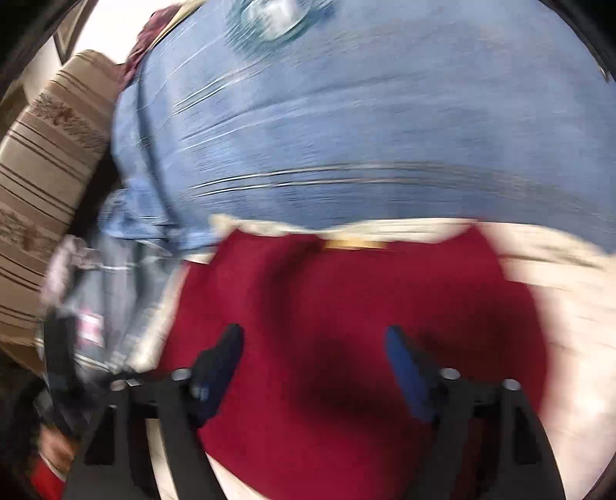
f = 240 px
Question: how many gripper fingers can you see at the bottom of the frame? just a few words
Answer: Two gripper fingers.

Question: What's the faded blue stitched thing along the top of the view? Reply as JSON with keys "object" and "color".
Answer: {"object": "denim fabric", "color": "blue"}

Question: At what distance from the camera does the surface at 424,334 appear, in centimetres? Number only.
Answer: 16.4

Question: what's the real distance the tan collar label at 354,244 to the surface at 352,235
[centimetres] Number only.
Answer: 1.3

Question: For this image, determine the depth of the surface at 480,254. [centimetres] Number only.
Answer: 18.7

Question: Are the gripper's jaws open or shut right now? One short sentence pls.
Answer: The gripper is open, with a wide gap between its two fingers.

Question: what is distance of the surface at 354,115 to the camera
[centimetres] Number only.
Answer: 21.4

